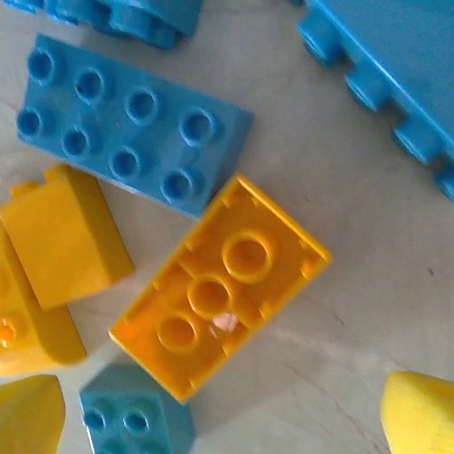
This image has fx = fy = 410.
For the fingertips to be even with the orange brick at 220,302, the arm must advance 28 mm.
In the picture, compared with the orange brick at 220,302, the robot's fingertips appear lower.
